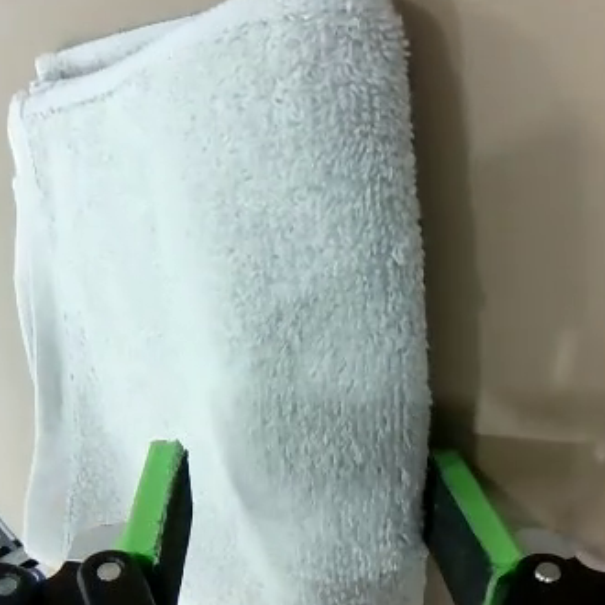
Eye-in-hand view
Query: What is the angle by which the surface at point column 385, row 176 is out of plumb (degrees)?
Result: 46°.
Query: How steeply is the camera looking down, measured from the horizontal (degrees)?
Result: 41°.
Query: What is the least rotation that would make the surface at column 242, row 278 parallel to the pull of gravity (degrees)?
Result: 81°.
